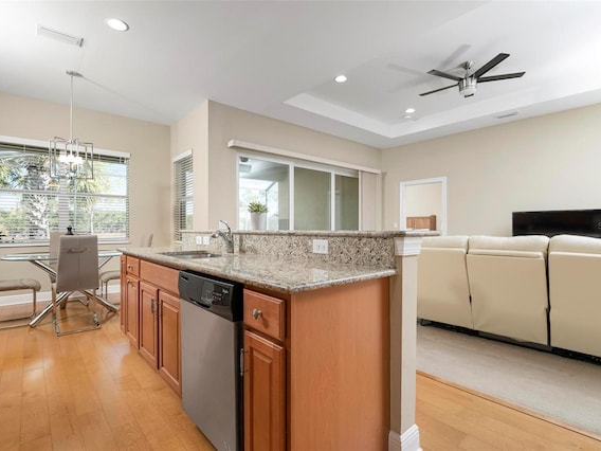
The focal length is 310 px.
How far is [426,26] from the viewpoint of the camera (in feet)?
8.80

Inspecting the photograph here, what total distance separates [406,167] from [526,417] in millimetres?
5537

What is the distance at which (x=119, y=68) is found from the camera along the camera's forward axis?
136 inches

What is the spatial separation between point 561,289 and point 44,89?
6.11m

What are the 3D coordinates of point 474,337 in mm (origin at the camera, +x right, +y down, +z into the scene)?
(1737, 1115, 3085)

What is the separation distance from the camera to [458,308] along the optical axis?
306cm

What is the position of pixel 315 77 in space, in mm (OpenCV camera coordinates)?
(181, -1754, 3651)

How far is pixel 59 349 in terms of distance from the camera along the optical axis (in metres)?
2.72

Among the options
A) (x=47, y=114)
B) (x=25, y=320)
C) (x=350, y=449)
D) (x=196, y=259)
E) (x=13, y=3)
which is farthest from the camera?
(x=47, y=114)

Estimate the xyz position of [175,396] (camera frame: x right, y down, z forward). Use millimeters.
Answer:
(-824, 1122, 2007)

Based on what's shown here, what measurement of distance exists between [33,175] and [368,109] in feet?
17.1

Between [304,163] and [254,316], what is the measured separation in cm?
458

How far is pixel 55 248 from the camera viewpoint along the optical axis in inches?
154

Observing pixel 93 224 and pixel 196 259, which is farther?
pixel 93 224

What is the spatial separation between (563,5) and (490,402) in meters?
3.46

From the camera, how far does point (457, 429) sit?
1.71 m

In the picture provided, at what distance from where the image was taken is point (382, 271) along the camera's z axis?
4.63 feet

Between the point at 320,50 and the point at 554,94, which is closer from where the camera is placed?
the point at 320,50

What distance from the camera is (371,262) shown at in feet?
5.11

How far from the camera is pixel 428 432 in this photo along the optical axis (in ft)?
5.52

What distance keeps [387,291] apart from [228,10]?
256 cm

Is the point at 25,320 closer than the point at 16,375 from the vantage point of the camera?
No

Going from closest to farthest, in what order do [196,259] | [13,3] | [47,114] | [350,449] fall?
[350,449]
[196,259]
[13,3]
[47,114]
